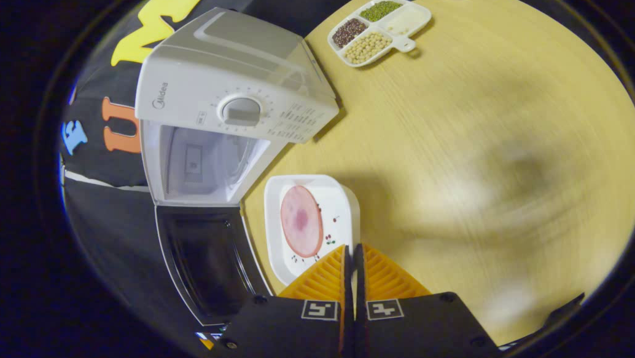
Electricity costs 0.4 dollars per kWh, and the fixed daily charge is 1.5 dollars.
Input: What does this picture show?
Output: A gripper with orange fingers is over a light wooden table, near a white dish holding a flat pink item, an open white microwave and a divided tray of beans or grains.
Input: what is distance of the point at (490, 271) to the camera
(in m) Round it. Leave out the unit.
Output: 0.10
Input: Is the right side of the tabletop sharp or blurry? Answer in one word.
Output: Blurry
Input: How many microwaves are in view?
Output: There is one microwave.
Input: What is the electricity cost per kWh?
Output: 0.4 dollars per kWh
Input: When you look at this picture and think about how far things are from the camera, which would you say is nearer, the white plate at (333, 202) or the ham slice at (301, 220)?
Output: white plate
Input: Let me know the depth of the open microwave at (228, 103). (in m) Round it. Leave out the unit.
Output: 0.15
